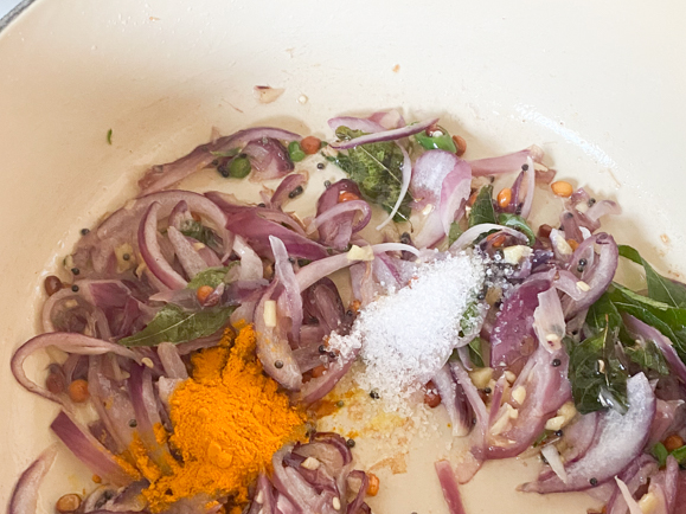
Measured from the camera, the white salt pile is 31.7 cm away.
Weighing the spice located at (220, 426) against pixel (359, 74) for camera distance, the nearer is the spice located at (220, 426).
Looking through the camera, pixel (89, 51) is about 31.5 cm away.
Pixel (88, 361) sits 31.4 cm from the camera.
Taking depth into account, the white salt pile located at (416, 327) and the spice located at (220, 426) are 6.4 cm apart.
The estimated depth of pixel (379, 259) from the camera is 33.0 cm.
